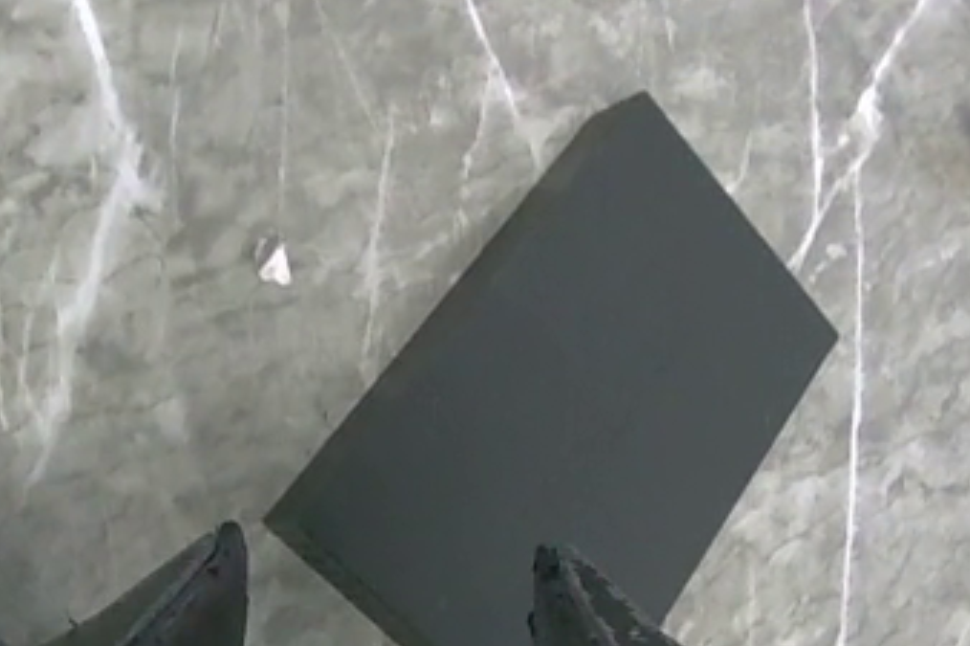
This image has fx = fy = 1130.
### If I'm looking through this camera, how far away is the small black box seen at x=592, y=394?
29.9 cm

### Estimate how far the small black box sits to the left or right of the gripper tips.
right: 4.7 cm

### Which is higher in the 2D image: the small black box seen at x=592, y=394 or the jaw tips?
the small black box seen at x=592, y=394

